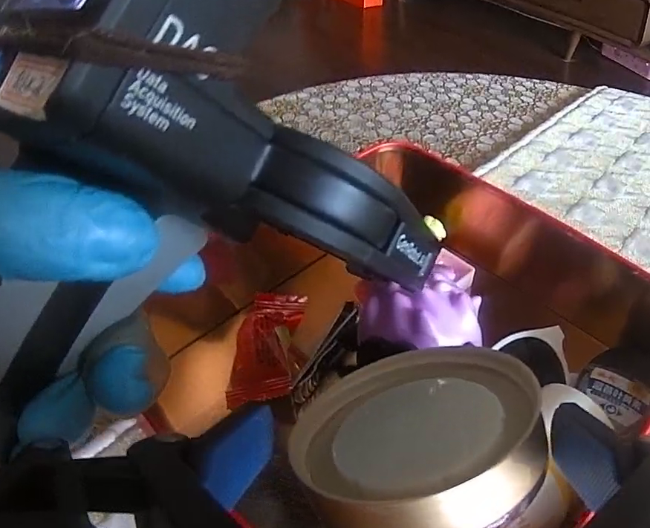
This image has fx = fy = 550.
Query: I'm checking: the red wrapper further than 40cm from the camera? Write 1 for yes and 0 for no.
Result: 0
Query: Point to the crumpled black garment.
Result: crumpled black garment not found
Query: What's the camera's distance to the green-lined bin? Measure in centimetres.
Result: can't see any green-lined bin
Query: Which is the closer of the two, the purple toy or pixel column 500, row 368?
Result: pixel column 500, row 368
